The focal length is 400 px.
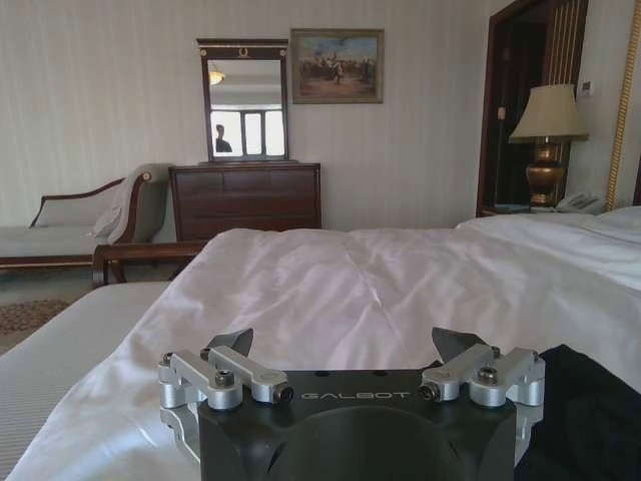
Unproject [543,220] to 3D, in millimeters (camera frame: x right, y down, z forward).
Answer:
(814, -94, 1447)

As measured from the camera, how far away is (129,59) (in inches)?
125.69

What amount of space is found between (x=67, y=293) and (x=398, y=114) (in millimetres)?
3012

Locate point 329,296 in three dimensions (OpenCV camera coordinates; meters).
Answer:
(0.015, 0.112, 0.895)

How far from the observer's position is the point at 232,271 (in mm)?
1101

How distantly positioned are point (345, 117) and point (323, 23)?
788 mm

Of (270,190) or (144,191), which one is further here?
(270,190)

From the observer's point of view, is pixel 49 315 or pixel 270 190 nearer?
pixel 49 315

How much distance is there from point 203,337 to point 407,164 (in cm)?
325.7

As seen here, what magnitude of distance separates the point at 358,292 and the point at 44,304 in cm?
254.2

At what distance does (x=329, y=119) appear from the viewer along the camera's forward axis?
3489 mm

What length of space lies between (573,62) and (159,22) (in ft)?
10.00

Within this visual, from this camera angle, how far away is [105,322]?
120.6 cm

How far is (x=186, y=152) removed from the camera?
340.4 centimetres

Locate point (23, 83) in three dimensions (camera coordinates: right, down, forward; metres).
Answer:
(-2.396, -1.307, 3.140)

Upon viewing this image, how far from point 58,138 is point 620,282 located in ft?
12.63

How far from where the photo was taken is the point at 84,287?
288.1 cm

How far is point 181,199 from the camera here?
119.49 inches

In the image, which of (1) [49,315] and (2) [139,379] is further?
(1) [49,315]

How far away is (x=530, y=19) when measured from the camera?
121.92 inches

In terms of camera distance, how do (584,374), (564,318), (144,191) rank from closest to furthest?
(584,374), (564,318), (144,191)

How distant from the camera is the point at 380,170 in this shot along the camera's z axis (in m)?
3.64

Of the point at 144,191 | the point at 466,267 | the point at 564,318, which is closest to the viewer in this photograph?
the point at 564,318
